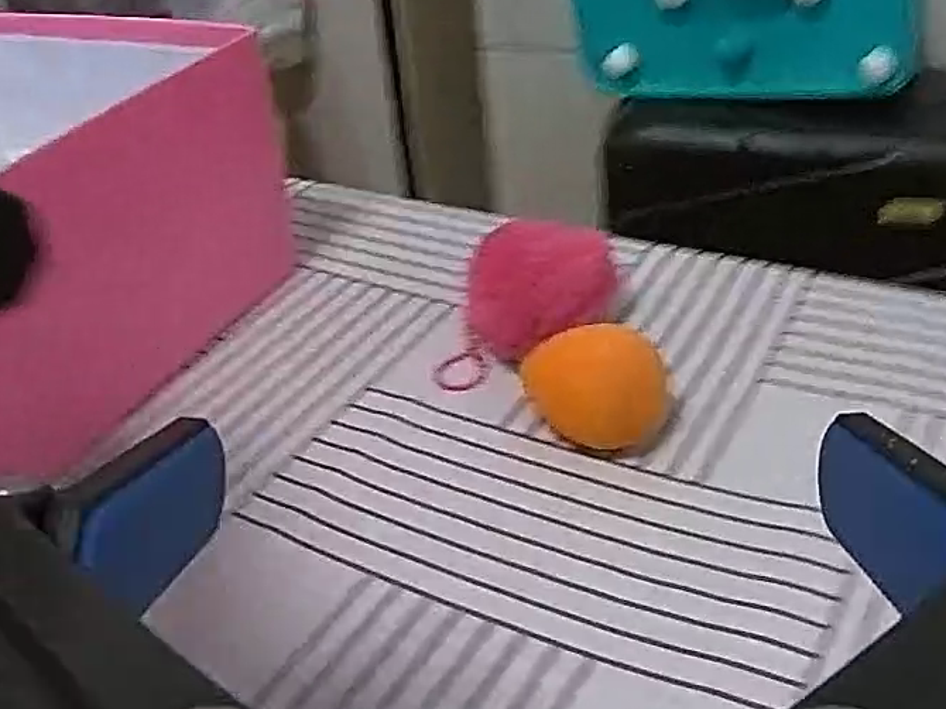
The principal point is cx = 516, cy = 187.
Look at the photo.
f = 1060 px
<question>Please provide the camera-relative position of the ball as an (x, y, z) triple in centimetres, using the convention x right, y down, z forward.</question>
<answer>[2.4, 5.9, 32.7]</answer>
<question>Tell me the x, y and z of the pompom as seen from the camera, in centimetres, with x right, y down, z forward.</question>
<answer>[0.9, 3.0, 37.4]</answer>
